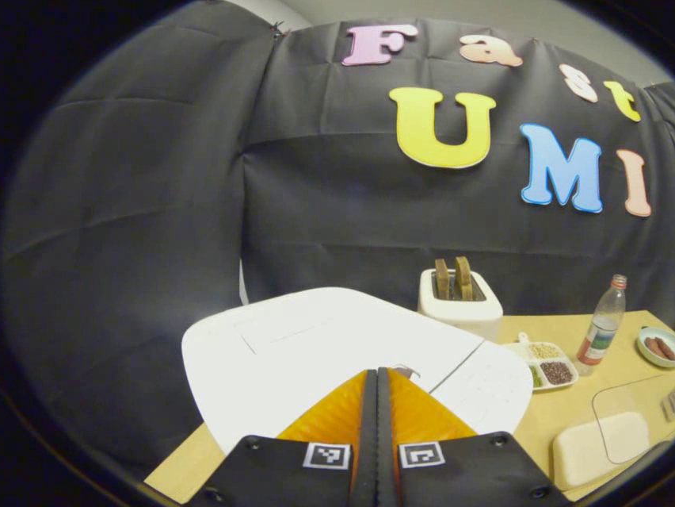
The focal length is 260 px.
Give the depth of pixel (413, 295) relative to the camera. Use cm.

78.0

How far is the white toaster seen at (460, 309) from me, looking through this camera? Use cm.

33.7

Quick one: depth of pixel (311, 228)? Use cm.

82.4

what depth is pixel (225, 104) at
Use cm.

73.4

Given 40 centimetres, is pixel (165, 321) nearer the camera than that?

no

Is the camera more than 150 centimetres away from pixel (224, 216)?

no

